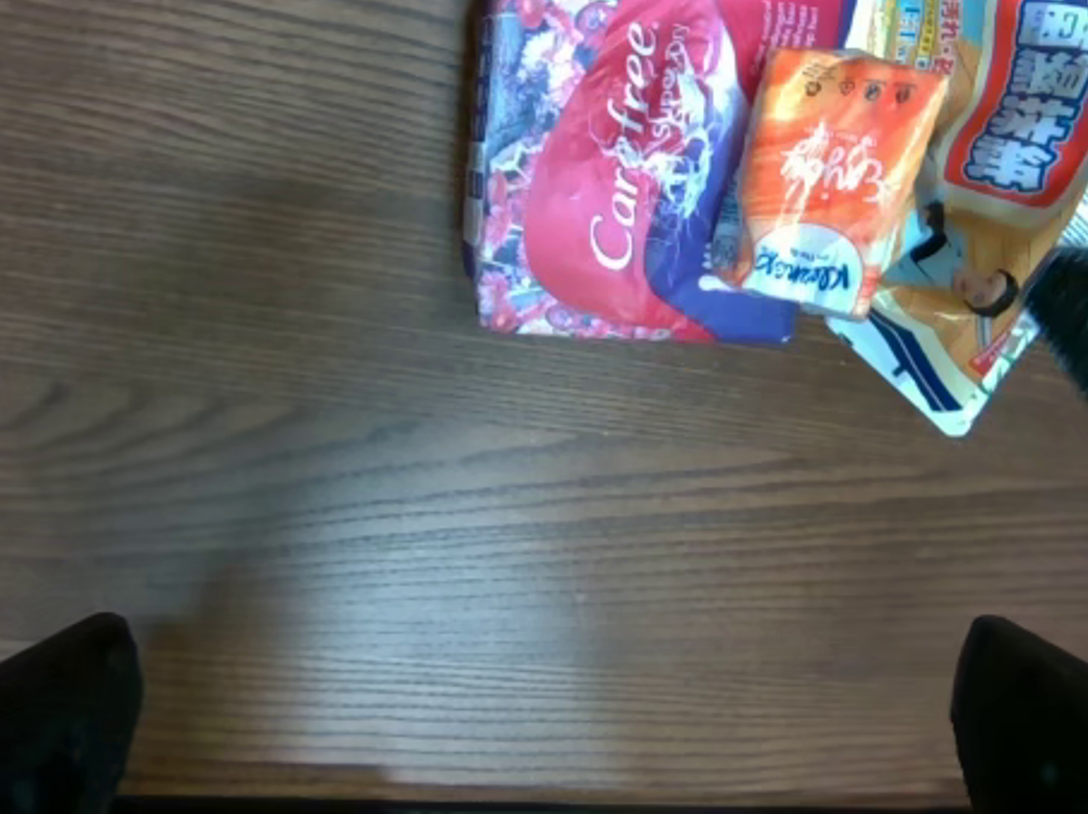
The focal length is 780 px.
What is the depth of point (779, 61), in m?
0.237
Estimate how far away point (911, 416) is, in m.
0.363
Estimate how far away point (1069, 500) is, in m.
0.390
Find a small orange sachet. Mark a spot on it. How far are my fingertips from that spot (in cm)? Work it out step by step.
Where the fingertips would meet: at (526, 660), depth ≈ 9.5 cm
Small orange sachet: at (832, 178), depth ≈ 23.2 cm
Forward = object depth - fingertip depth = 23.2 - 9.5 = 13.7 cm
Right of the fingertips ≈ 9.0 cm
Down from the fingertips ≈ -9.5 cm
Distance = √(forward² + right² + down²) = √(13.7² + 9.0² + (-9.5)²) = 18.9 cm
